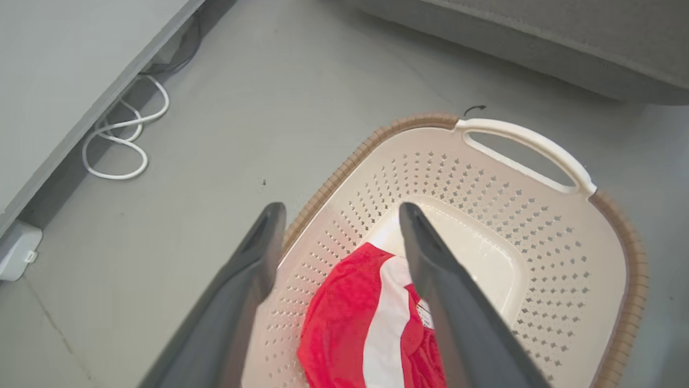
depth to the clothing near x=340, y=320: 309 mm
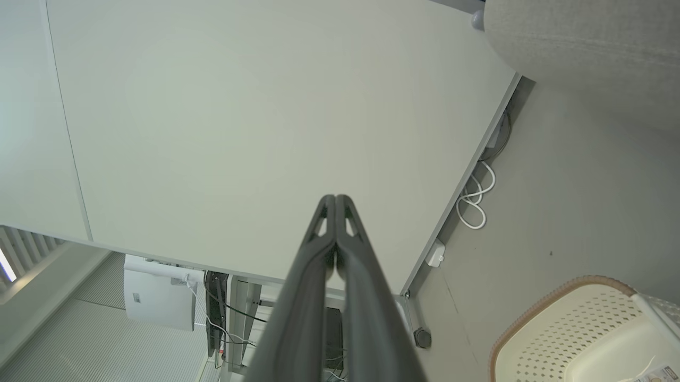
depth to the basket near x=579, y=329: 396 mm
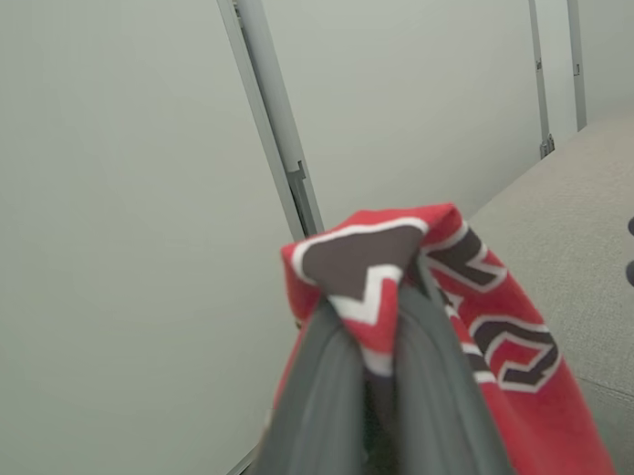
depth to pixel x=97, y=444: 662 mm
